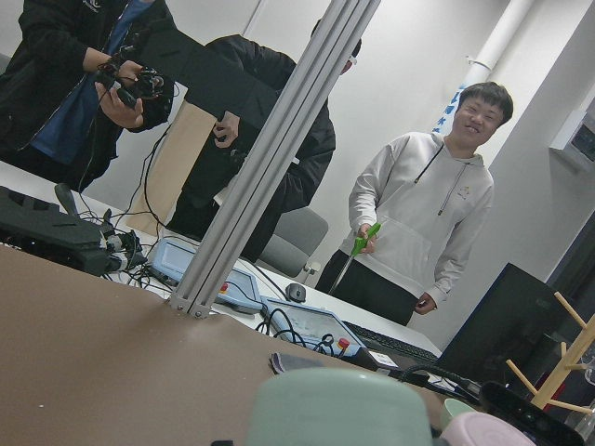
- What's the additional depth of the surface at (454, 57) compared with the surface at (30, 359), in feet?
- 7.8 feet
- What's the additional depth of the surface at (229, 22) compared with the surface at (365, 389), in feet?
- 7.1 feet
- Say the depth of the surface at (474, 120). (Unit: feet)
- 5.3 feet
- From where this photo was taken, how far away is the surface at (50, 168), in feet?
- 4.8 feet
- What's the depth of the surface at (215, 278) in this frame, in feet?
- 2.4 feet
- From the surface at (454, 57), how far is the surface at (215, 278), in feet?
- 8.8 feet
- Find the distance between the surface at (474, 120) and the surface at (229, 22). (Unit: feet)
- 4.8 feet
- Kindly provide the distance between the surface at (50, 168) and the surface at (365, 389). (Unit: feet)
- 5.2 feet
